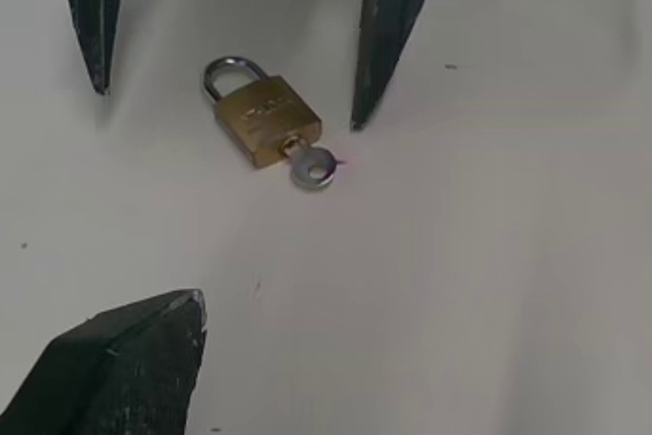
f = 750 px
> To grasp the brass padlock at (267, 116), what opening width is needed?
Roughly 22 mm
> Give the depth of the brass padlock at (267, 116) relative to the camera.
Roughly 205 mm
